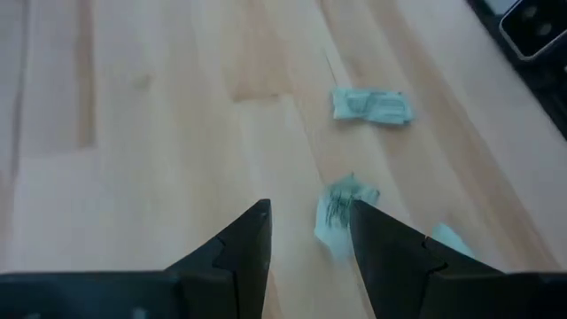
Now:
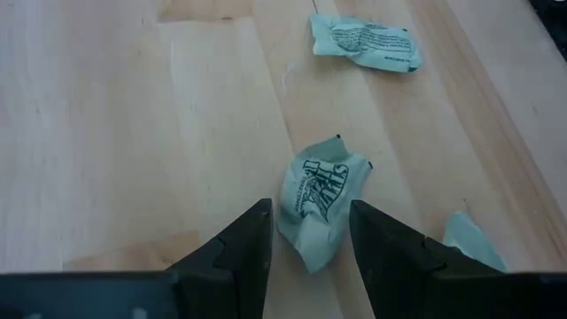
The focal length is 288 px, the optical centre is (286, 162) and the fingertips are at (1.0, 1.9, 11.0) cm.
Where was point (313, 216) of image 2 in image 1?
[337, 230]
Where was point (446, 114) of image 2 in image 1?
[435, 152]
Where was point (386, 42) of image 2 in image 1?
[386, 103]
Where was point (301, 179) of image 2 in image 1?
[328, 204]
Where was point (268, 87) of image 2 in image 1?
[305, 143]
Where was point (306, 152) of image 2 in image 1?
[331, 185]
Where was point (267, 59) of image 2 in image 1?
[303, 124]
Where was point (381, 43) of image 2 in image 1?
[382, 104]
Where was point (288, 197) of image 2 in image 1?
[320, 219]
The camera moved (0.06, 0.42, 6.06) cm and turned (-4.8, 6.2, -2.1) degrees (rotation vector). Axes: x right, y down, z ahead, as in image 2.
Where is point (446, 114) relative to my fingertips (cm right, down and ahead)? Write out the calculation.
In image 1: (435, 152)
Lens distortion: small
With the camera's turn undone = (435, 152) rotated by (4.8, -6.2, 2.1) degrees = (399, 133)
Disparity in x = 399 - 446 = -47 px
Pixels from centre = 399 - 286 = 113 px
Depth = (focal length * move right - pixels from centre * move ahead) / disparity = (288 * 0.06 - 113 * 6.06) / (-47) = (17.28 - 684.78) / (-47) = -667.5 / (-47) = 14.2 cm
Right of the camera = (x - centre x) * depth / focal length = (446 - 286) * 14.2 / 288 = 7.9 cm
Down from the camera = (y - centre y) * depth / focal length = (114 - 162) * 14.2 / 288 = -2.4 cm
Offset = (right, down, depth) - fingertips = (7.9, -2.4, 14.2) - (1.0, 1.9, 11.0) = (6.9, -4.3, 3.2) cm
Between the fingers? no
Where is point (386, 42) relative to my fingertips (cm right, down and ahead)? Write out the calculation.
In image 1: (386, 103)
Lens distortion: small
With the camera's turn undone = (386, 103) rotated by (4.8, -6.2, 2.1) degrees = (356, 83)
Disparity in y = 83 - 42 = 41 px
Pixels from centre = 83 - 162 = -79 px
Depth = (focal length * move down - pixels from centre * move ahead) / disparity = (288 * 0.42 - (-79) * 6.06) / 41 = (120.96 - (-478.74)) / 41 = 599.7 / 41 = 14.6 cm
Right of the camera = (x - centre x) * depth / focal length = (386 - 286) * 14.6 / 288 = 5.1 cm
Down from the camera = (y - centre y) * depth / focal length = (42 - 162) * 14.6 / 288 = -6.1 cm
Offset = (right, down, depth) - fingertips = (5.1, -6.1, 14.6) - (1.0, 1.9, 11.0) = (4.1, -8.0, 3.6) cm
Between the fingers? no
